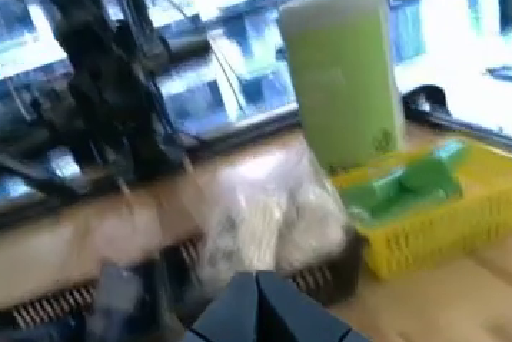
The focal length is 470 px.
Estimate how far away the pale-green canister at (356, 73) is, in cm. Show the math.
Actual span ~ 9.8 cm
Endpoints: (293, 88), (392, 65)
Span in pixels = sqrt((392 - 293)**2 + (88 - 65)**2) = 102 px
Distance = focal length * actual span / span in pixels = 470 * 9.8 / 102 = 45.2 cm
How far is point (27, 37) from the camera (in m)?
3.19
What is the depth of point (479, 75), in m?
3.26
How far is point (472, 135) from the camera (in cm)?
54.8
